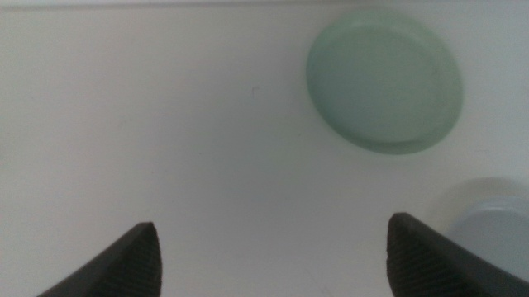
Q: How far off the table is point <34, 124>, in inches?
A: 0.0 in
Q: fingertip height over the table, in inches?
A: 10.5 in
